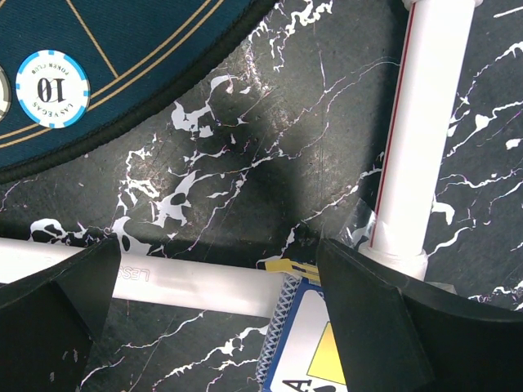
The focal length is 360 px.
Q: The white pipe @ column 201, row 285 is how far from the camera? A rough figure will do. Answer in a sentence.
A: Its depth is about 19cm.
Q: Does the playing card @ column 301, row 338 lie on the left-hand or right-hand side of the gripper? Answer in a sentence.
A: I'm going with right.
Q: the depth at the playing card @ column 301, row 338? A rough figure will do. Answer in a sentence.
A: That's 16cm.
